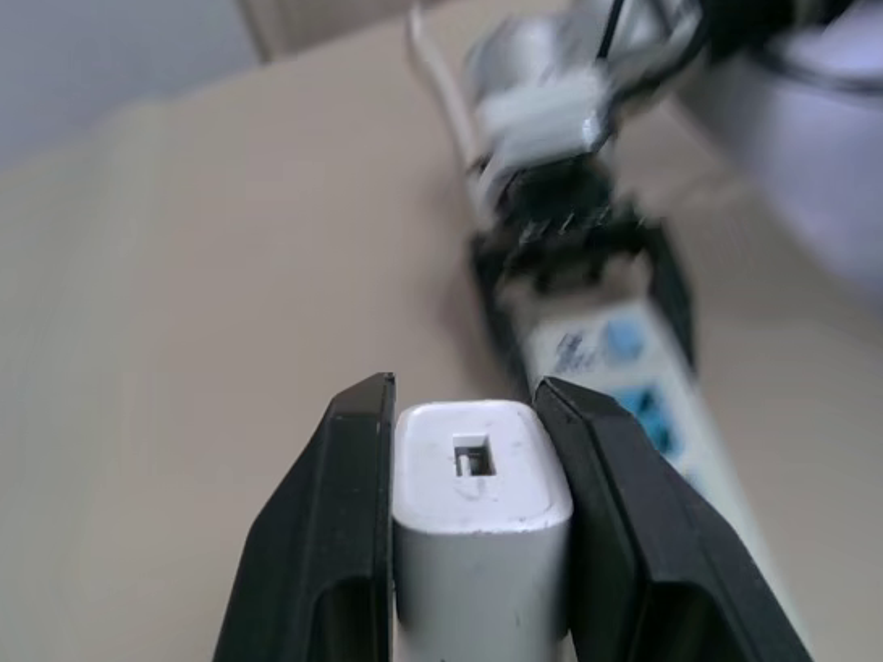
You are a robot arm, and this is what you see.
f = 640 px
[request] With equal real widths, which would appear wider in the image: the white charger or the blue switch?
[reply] The white charger.
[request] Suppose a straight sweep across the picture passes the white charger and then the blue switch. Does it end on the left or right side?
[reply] Right.
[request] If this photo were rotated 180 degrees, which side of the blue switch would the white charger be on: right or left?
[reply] Right.
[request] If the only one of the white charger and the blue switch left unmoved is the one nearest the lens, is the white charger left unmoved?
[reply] Yes.
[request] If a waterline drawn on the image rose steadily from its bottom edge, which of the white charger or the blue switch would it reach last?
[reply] The blue switch.
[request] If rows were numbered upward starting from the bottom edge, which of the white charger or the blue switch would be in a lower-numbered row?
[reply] The white charger.
